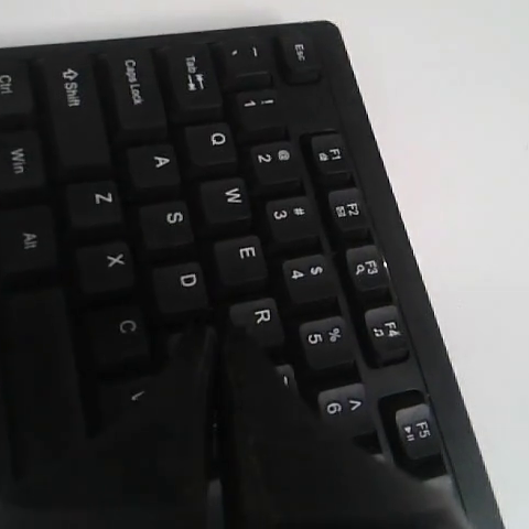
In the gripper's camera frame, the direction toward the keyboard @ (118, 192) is up.
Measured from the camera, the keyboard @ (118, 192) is 16.0 centimetres away.
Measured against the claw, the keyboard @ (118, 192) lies left.
